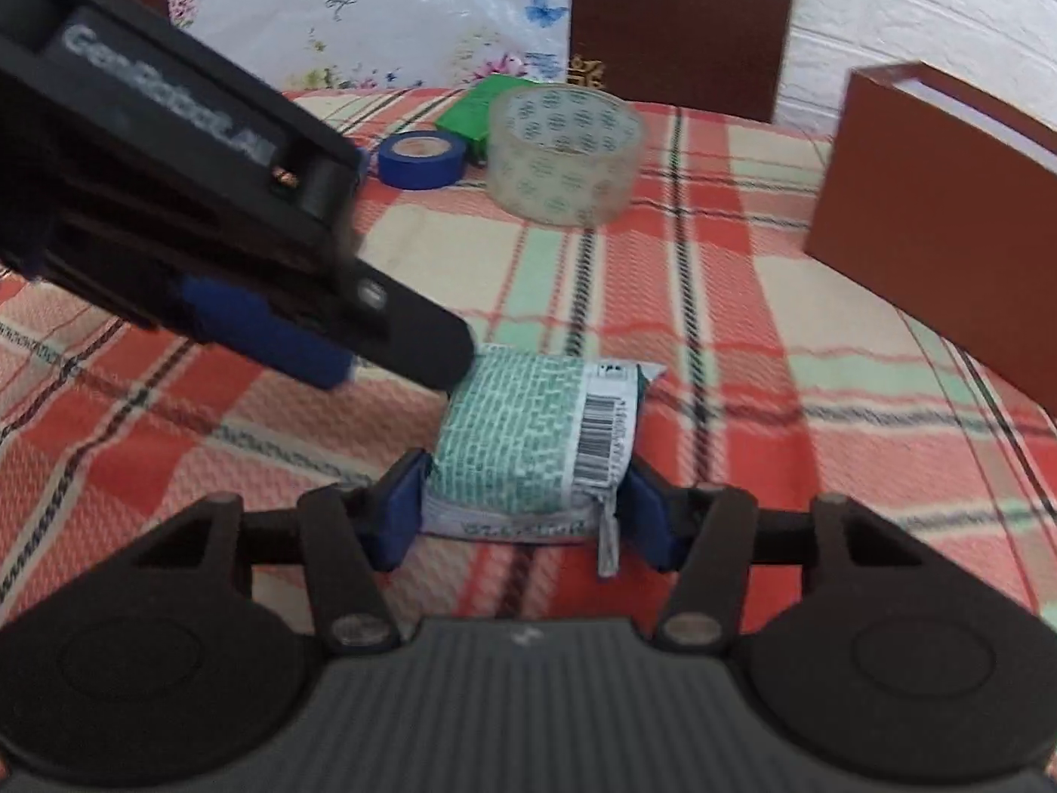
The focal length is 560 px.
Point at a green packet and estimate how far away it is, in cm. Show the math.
Location: (539, 435)
Edges: (439, 432), (626, 470)
Apparent size = sqrt((626 - 439)^2 + (470 - 432)^2) = 191 px
Actual size ≈ 4.3 cm
Depth = focal length * actual size / apparent size = 560 * 4.3 / 191 = 12.6 cm
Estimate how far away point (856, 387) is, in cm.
19.5
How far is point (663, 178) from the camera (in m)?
0.35
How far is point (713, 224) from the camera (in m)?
0.30
